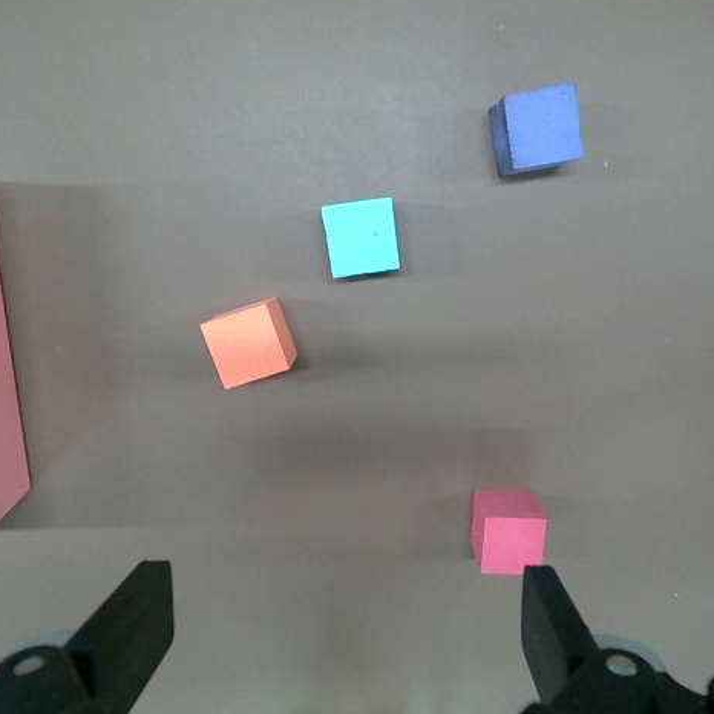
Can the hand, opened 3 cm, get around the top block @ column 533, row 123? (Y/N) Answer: N
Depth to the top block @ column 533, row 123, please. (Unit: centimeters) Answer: 47.4 cm
